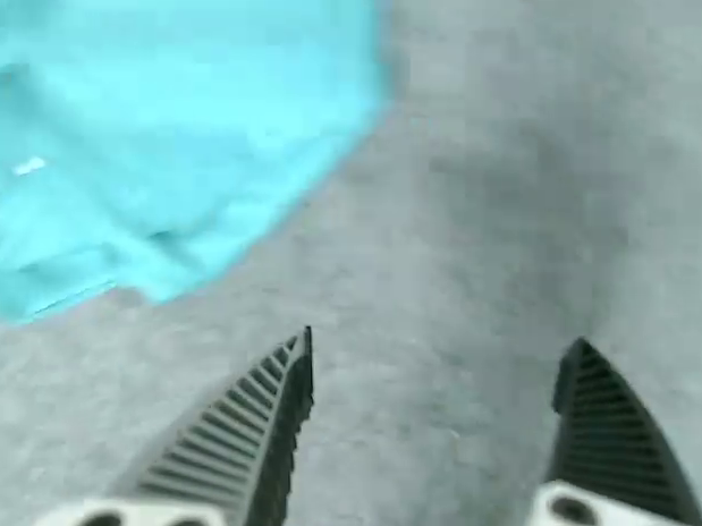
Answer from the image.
The range from the camera to pixel x=53, y=96 is 20.7 cm.
The range from the camera to pixel x=385, y=10 is 21.1 cm.
The range from the camera to the teal shirt located at x=165, y=140 is 20.8 cm.
